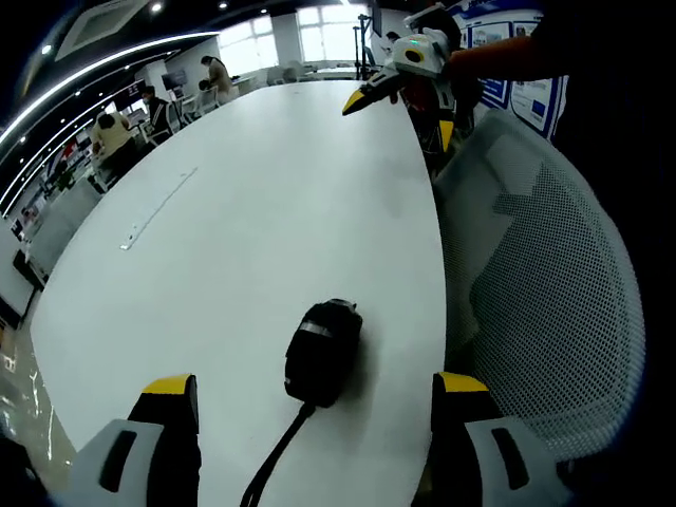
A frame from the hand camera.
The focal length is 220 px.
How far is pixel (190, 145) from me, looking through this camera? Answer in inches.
approx. 27.5 inches
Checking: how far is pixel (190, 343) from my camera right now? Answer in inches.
approx. 9.2 inches
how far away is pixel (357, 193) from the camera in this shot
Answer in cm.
approx. 35.3 centimetres
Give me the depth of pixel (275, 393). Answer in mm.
approx. 197 millimetres
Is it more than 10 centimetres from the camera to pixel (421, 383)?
yes
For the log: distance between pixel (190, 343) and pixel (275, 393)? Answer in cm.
approx. 12.9 centimetres
